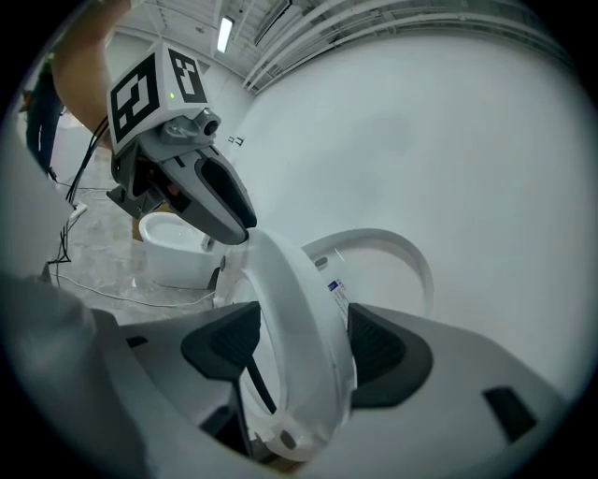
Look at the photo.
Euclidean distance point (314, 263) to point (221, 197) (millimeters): 294
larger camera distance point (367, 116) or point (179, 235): point (179, 235)
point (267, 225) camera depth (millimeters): 755
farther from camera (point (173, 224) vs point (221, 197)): point (173, 224)
